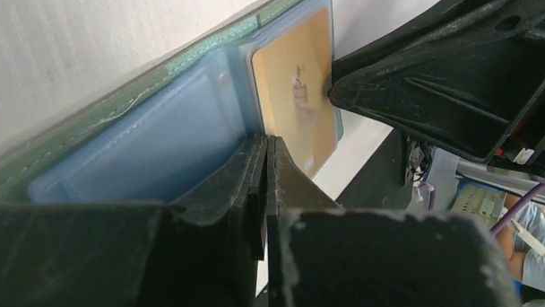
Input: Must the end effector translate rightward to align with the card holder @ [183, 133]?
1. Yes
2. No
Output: 2. No
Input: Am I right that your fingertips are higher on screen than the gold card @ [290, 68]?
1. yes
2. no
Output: 2. no
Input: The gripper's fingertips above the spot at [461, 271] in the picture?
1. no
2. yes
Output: 2. yes
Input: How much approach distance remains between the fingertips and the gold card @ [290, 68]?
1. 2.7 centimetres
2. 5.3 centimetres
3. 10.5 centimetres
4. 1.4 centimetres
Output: 1. 2.7 centimetres
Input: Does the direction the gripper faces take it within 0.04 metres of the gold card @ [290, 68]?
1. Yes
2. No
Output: 1. Yes
